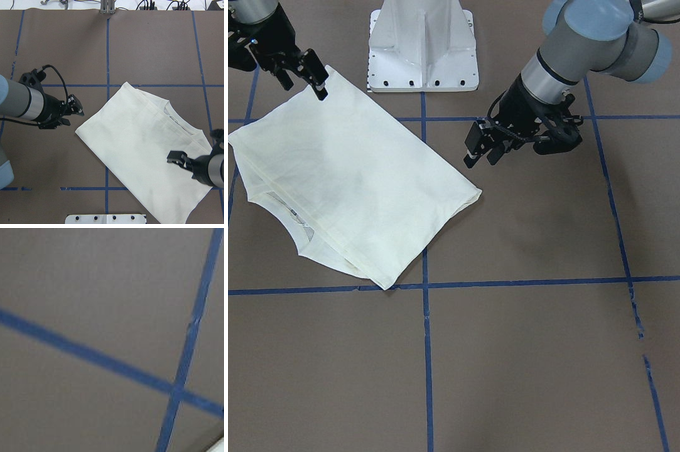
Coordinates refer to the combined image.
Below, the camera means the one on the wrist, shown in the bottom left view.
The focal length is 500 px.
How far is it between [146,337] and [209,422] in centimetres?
8.5

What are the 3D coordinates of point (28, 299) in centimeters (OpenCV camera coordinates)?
(-5.3, -2.5, 32.1)

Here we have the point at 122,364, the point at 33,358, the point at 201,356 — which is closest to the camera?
the point at 33,358

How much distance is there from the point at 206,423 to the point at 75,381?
117mm

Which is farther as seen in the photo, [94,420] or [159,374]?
[159,374]

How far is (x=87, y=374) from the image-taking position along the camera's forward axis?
33.7 centimetres

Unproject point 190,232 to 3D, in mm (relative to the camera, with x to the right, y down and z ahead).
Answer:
(62, -84, 398)

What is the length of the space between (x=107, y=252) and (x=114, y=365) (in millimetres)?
80

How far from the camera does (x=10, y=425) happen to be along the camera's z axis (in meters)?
0.308

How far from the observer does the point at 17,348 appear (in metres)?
0.314

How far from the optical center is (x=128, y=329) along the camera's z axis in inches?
14.09

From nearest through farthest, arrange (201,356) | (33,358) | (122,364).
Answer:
(33,358) → (122,364) → (201,356)

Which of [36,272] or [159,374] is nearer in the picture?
[36,272]

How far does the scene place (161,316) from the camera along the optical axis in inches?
14.75

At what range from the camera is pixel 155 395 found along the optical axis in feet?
1.194

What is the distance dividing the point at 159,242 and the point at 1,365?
0.507 feet

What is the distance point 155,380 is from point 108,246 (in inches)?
3.97

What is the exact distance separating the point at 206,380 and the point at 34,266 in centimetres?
15.9

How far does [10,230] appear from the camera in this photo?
0.321 m

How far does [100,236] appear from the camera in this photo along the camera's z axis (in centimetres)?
35.4

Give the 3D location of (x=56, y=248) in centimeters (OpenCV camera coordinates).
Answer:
(-3.6, -6.1, 33.6)

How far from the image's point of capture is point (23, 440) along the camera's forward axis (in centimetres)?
31.1

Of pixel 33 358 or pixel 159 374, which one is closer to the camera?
pixel 33 358
